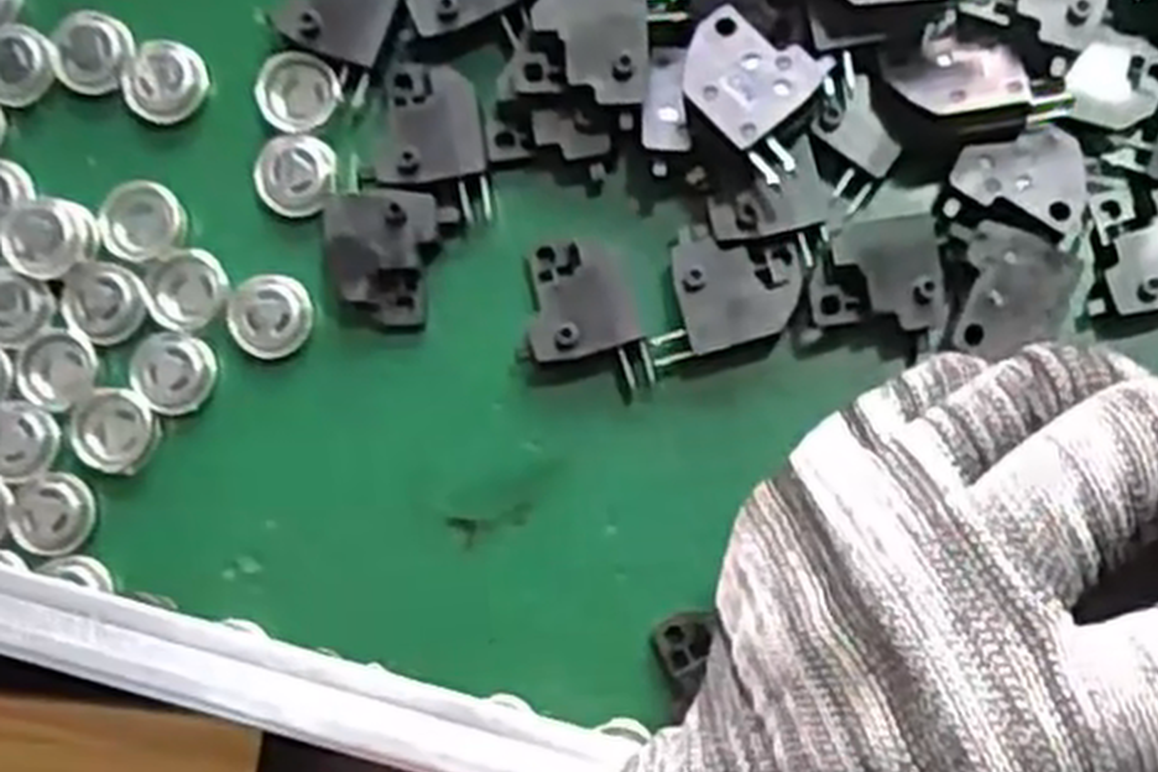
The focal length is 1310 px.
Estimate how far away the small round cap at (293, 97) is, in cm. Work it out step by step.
Edge pixels: (253, 92), (343, 92)
Actual size ≈ 2.0 cm
Size in pixels = 343 - 253 = 90 px
Distance = focal length * actual size / size in pixels = 1310 * 2.0 / 90 = 29.1 cm
